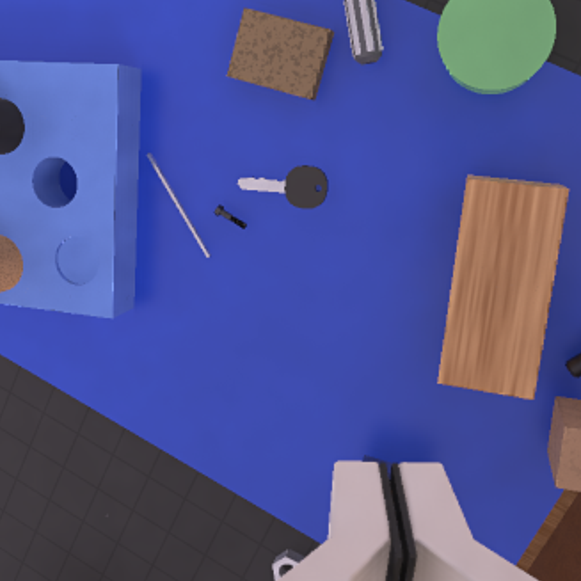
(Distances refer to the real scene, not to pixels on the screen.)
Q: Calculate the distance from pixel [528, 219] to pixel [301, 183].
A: 131 mm
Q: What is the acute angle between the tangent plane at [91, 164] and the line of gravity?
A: 90 deg
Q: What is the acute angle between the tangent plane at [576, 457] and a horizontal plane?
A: 0 deg
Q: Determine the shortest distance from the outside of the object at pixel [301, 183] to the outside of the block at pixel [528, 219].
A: 78 mm
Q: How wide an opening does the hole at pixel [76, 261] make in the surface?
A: 30 mm
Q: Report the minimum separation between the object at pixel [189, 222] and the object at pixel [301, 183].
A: 39 mm
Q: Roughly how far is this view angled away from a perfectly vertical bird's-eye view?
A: 17 deg
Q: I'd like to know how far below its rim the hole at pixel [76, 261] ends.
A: 3 mm
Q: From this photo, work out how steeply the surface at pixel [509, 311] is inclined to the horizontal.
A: 0 deg
